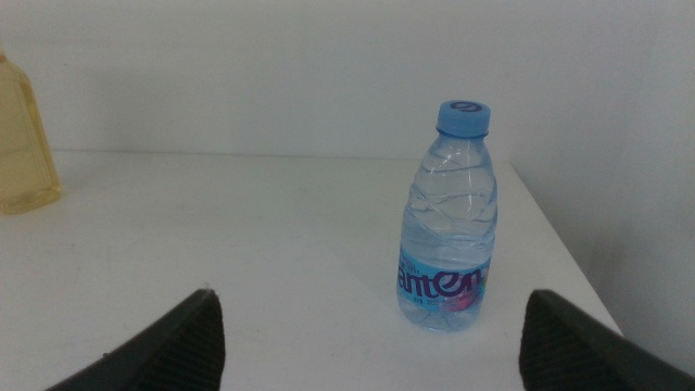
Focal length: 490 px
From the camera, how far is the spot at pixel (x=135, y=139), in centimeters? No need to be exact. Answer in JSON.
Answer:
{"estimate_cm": 66}
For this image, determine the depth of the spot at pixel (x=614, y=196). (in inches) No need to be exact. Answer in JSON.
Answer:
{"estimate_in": 26}
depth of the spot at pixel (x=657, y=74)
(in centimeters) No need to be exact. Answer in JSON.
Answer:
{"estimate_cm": 58}
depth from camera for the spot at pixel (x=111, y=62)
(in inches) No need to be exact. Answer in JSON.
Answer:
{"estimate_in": 24}
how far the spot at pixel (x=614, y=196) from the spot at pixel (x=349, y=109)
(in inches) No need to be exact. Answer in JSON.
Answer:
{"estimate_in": 15}
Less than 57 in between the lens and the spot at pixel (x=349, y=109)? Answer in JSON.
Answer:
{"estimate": true}
